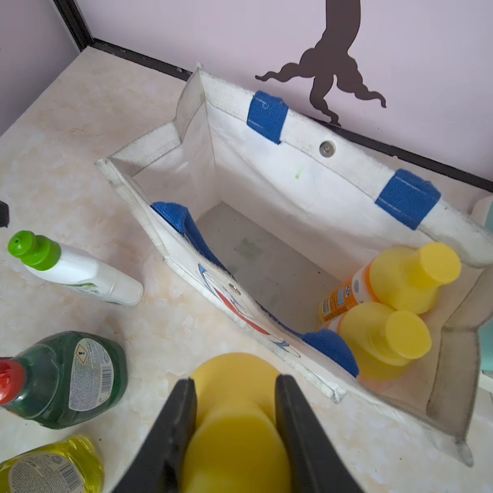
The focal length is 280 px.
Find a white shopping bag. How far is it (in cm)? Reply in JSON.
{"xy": [239, 153], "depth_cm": 33.3}
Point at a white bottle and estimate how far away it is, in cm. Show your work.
Pixel: (58, 262)
Edges: (68, 287), (82, 250)
Size in pixels = sqrt((82 - 68)**2 + (287 - 250)**2) = 40 px
Actual size ~ 4.2 cm
Distance = focal length * actual size / size in pixels = 280 * 4.2 / 40 = 29.4 cm
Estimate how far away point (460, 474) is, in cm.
33.9
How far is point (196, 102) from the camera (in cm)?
28.3
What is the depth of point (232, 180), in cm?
39.9
